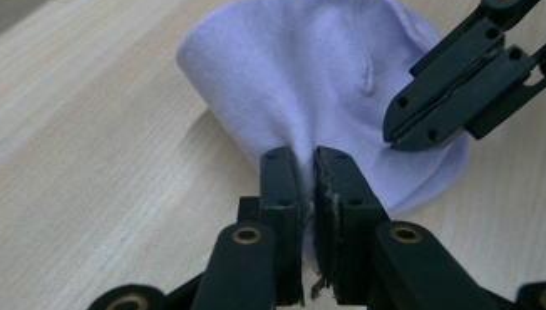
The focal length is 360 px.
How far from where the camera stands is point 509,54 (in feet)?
0.30

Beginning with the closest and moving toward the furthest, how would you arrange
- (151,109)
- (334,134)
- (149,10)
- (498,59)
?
1. (498,59)
2. (334,134)
3. (151,109)
4. (149,10)

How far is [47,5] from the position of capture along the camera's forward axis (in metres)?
0.15

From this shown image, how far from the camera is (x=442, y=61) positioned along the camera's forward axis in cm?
9.2

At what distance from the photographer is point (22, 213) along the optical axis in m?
0.12

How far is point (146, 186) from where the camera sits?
125mm

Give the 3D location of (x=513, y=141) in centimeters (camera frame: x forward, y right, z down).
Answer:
(16.0, 10.7, -0.6)

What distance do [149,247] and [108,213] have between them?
1.8cm

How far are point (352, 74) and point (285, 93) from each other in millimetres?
40

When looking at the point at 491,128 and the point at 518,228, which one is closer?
the point at 491,128

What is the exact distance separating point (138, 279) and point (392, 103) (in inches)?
3.56

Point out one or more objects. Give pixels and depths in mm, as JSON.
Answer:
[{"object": "pale lilac cloth", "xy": [314, 59], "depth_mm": 119}]

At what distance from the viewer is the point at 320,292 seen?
11.3 cm

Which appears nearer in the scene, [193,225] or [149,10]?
[193,225]

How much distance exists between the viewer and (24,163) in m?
0.12

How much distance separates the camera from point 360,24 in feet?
0.44

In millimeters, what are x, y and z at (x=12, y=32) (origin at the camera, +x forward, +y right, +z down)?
(144, -104, -49)

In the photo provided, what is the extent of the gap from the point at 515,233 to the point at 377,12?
10.0 centimetres
